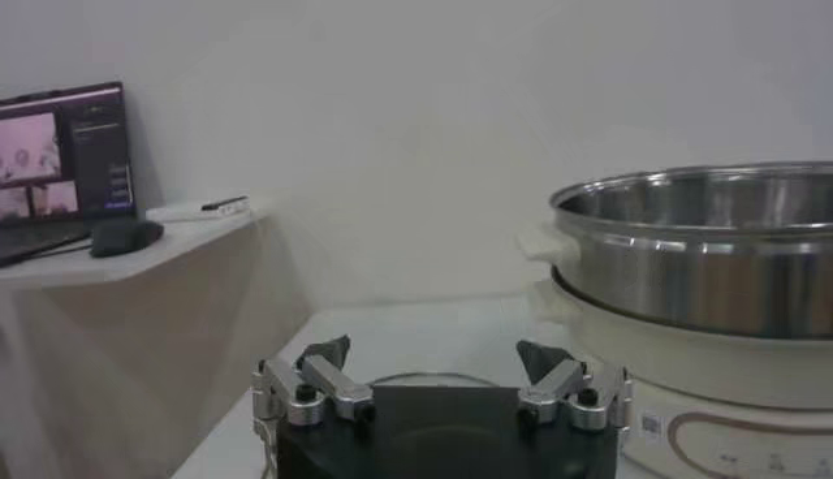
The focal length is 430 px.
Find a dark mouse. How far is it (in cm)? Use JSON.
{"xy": [122, 237], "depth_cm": 53.4}
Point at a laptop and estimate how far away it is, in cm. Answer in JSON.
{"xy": [65, 155], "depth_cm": 79.7}
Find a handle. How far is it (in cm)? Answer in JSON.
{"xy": [544, 245], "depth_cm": 38.6}
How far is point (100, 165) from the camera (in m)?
0.789
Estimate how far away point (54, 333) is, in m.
0.949
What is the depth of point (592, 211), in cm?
50.4
